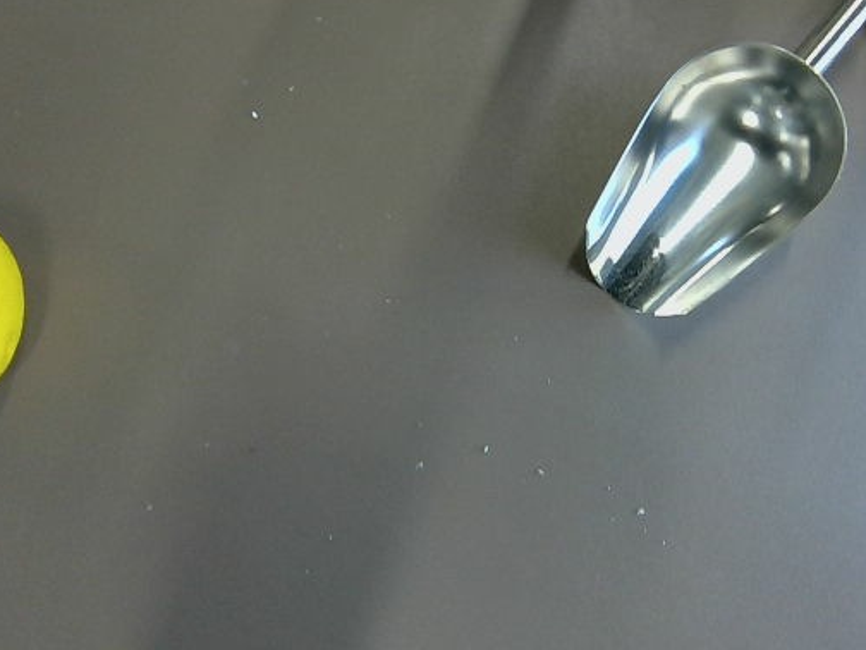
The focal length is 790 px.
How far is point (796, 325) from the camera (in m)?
0.420
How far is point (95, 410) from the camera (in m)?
0.370
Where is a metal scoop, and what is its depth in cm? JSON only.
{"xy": [736, 150], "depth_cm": 40.5}
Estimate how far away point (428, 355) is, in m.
0.394
